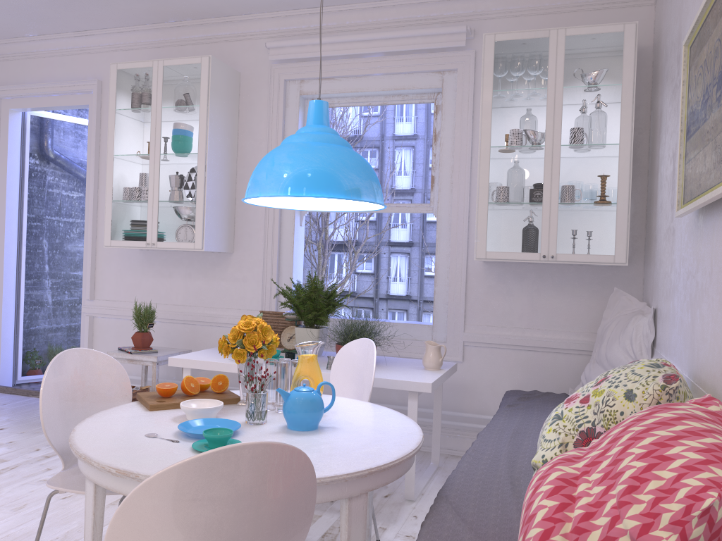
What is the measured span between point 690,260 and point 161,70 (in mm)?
3519

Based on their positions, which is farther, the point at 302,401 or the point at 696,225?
the point at 696,225

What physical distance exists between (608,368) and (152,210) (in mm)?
3062

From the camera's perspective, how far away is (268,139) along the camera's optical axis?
445 centimetres

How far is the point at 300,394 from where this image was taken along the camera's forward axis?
2052 mm

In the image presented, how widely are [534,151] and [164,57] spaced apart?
9.56ft

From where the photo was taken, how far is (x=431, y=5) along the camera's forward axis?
13.3ft

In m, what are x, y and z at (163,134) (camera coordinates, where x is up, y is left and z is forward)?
(0.93, 1.35, 4.28)

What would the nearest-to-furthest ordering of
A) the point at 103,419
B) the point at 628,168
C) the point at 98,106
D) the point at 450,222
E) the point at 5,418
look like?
the point at 103,419
the point at 628,168
the point at 450,222
the point at 5,418
the point at 98,106

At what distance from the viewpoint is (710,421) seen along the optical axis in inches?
53.6

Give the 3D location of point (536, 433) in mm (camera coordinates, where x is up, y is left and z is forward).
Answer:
(-703, -755, 2694)

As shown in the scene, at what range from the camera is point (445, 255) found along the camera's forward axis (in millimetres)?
4094

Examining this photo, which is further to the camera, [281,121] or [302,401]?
[281,121]

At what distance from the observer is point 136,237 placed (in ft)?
14.3

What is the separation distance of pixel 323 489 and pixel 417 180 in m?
2.93

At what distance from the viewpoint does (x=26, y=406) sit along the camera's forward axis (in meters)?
4.80

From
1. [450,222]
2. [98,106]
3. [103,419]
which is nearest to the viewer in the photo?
[103,419]

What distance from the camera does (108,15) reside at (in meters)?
4.57

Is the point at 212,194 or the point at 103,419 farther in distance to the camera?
the point at 212,194

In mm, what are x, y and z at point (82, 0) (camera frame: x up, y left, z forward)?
(1862, 1921, 4307)

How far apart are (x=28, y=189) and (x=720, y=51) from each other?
18.0 ft

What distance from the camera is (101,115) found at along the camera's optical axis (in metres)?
4.93

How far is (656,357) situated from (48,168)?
5.16m
